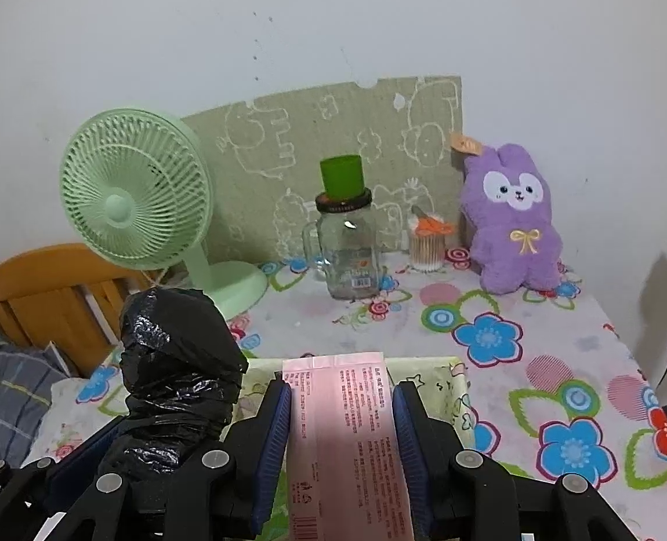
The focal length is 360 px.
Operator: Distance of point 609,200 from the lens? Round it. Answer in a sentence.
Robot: The scene depth at point 609,200 is 50cm.
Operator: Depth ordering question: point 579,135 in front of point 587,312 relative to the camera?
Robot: nope
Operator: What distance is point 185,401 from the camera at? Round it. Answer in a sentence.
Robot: From the viewpoint of this photo, point 185,401 is 12cm away.
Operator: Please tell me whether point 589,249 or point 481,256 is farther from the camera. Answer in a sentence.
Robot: In terms of distance to the camera, between point 589,249 and point 481,256 the larger belongs to point 589,249.
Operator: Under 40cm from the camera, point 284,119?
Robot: nope
